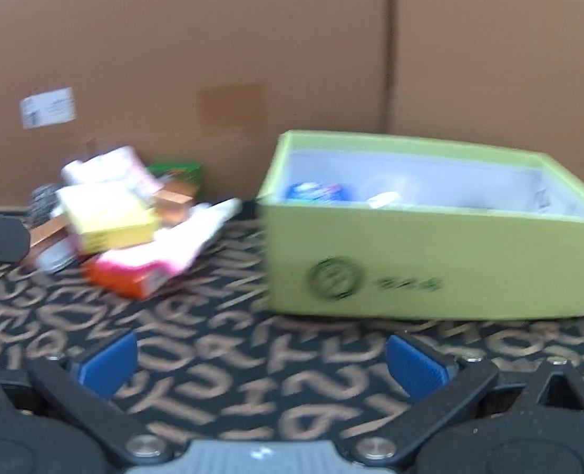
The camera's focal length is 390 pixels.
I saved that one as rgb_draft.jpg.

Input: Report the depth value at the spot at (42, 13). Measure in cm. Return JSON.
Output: {"result_cm": 33.2}
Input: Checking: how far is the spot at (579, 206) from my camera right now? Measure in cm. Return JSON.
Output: {"result_cm": 28.3}
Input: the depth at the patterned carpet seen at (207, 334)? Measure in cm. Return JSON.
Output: {"result_cm": 25.1}
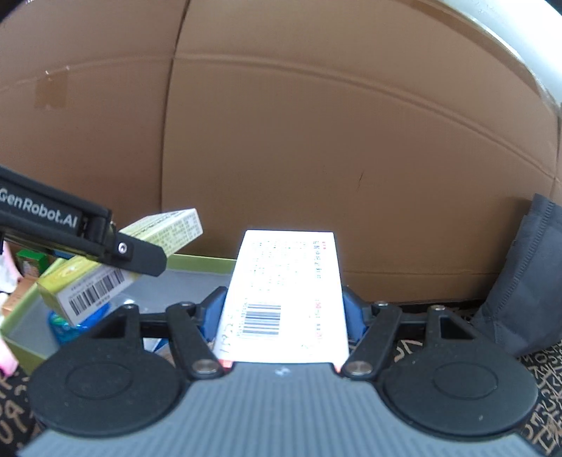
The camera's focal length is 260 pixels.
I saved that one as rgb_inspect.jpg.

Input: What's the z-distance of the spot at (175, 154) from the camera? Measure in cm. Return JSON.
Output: {"result_cm": 24.6}
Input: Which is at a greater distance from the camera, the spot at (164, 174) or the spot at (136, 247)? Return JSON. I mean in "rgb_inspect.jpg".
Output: {"result": "spot at (164, 174)"}
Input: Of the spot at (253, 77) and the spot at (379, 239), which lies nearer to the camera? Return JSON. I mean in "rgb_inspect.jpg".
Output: {"result": "spot at (253, 77)"}
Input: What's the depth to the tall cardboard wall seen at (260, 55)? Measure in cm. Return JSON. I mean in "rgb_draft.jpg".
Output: {"result_cm": 36.3}
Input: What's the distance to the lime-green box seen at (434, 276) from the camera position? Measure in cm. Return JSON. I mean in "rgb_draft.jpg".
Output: {"result_cm": 24.7}
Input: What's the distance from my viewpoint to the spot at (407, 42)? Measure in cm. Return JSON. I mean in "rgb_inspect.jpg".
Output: {"result_cm": 21.7}
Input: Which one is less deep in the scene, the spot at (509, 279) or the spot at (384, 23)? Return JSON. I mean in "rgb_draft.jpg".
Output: {"result": "spot at (509, 279)"}
